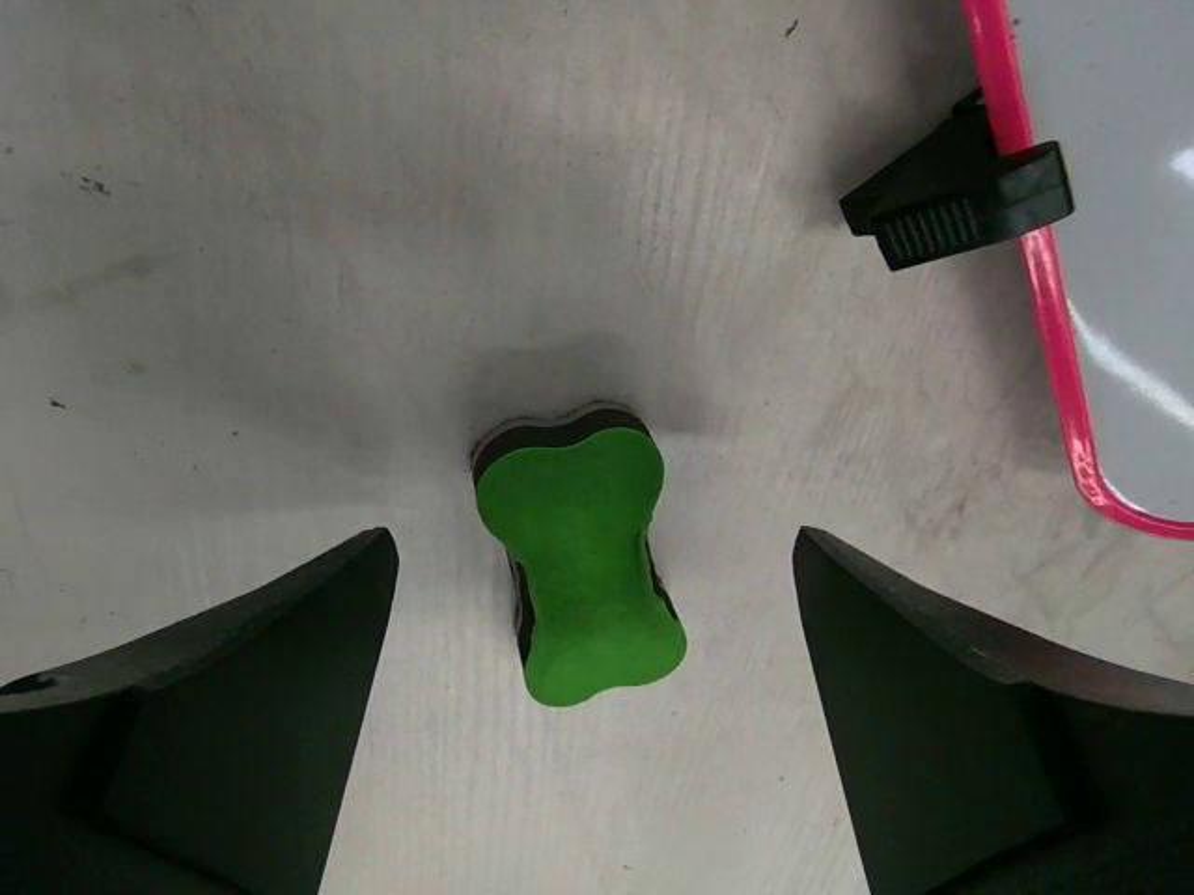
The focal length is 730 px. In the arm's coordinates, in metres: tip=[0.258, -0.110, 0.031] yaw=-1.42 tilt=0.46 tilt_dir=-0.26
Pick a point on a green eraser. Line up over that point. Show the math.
Green eraser: pixel (569, 485)
Spot straight below the gripper: (588, 528)
Offset right in the image ≈ -0.003 m
Offset up in the image ≈ 0.011 m
Image right, in the arm's axes = (cos(yaw), sin(yaw)) = (cos(-1.42), sin(-1.42)) = (0.150, -0.989)
Image up, in the arm's axes = (-sin(yaw), cos(yaw)) = (0.989, 0.150)
Move = offset right * image right + offset up * image up = -0.003 * (0.150, -0.989) + 0.011 * (0.989, 0.150) = (0.010, 0.005) m
New position = tip + move = (0.258, -0.110) + (0.010, 0.005) = (0.268, -0.105) m
Distance to move = sqrt(0.010^2 + 0.005^2) = 0.011 m
Lined up before moving (within 0.02 m)? 0.011 < 0.02, so yes
